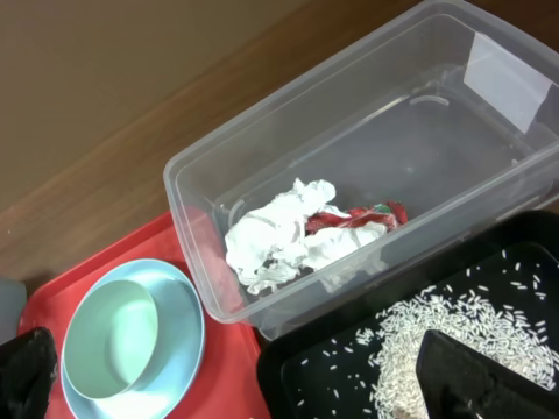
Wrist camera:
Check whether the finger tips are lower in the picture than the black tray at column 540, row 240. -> yes
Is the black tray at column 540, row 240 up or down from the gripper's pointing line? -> down
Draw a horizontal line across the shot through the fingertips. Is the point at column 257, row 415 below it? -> yes
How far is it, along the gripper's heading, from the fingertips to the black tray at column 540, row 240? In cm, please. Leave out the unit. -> 20
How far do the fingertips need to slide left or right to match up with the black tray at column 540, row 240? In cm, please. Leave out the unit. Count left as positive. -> -25
